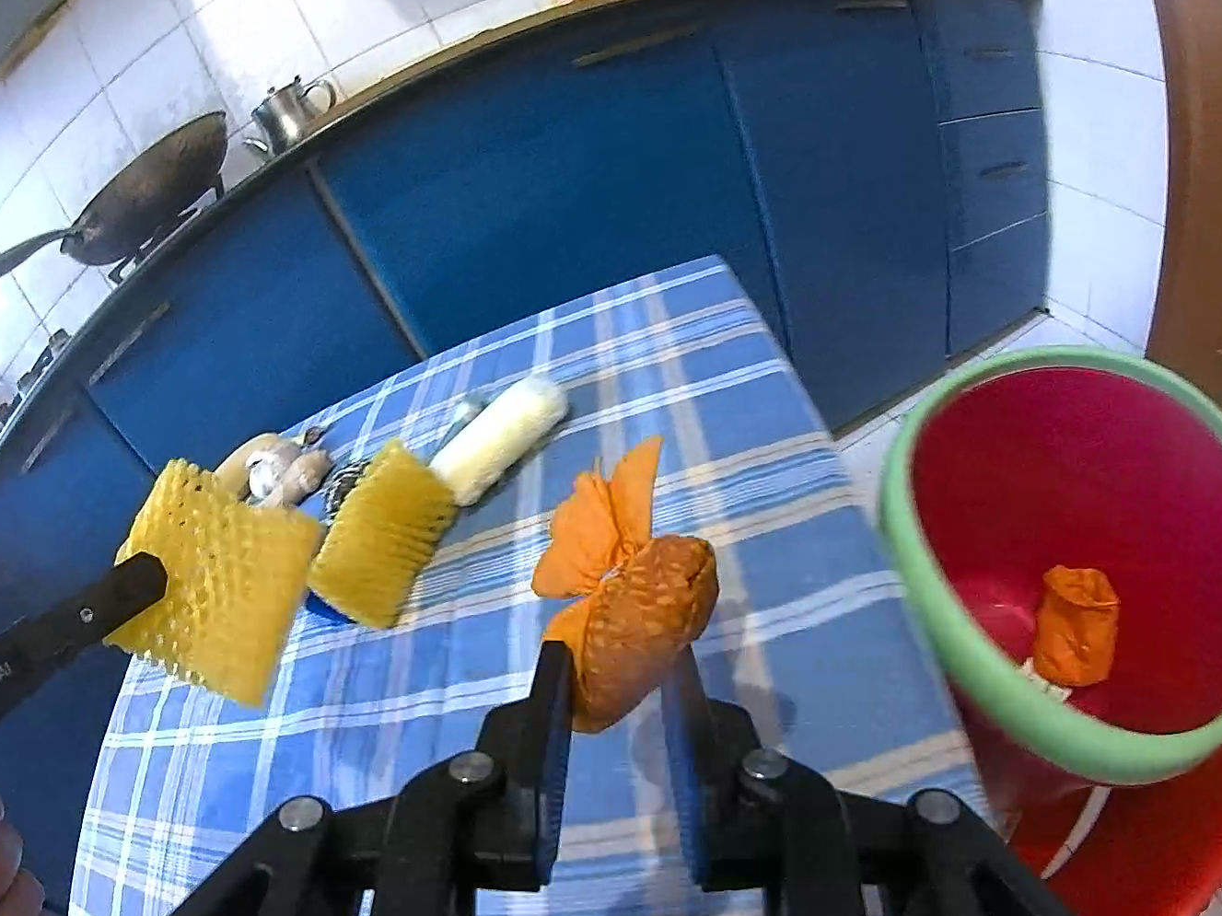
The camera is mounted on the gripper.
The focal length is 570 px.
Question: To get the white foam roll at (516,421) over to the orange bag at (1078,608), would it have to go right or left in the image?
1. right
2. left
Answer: 1.

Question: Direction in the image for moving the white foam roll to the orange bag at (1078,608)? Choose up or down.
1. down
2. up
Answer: 1.

